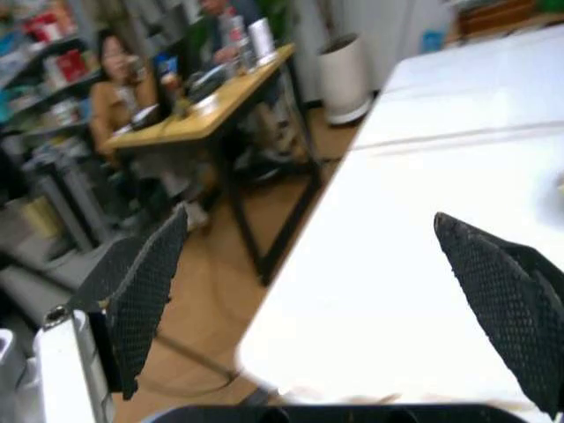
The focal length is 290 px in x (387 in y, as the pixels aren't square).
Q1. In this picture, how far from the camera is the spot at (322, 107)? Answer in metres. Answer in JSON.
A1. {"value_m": 2.96}

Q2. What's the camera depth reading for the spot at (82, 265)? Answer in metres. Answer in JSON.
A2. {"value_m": 2.42}

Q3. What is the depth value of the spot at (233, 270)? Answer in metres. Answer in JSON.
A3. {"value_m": 1.78}

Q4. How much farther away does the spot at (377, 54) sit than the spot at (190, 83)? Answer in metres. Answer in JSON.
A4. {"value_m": 0.76}

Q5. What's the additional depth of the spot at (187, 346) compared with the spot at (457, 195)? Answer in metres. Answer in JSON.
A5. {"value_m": 1.10}

